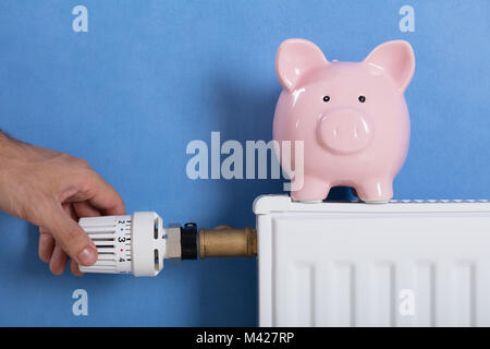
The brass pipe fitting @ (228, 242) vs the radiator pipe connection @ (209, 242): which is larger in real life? The radiator pipe connection.
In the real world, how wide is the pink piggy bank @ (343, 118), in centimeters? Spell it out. Ten centimetres.
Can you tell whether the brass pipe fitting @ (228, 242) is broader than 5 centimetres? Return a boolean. False
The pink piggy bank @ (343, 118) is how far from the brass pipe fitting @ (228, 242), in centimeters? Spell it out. Thirteen centimetres.
